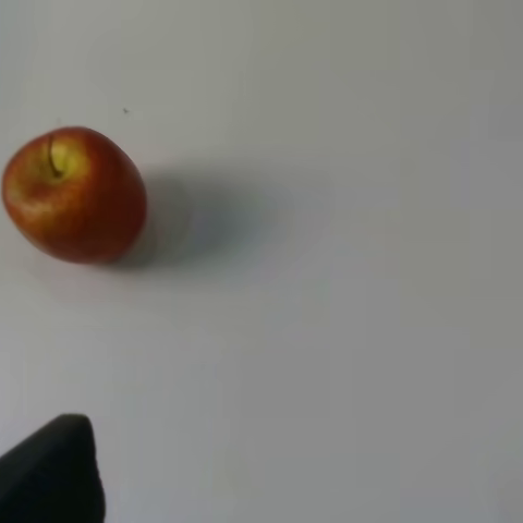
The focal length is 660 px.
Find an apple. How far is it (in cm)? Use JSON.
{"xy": [74, 195], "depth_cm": 38.1}
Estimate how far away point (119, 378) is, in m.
0.415
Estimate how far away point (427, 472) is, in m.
0.391
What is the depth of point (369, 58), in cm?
50.0
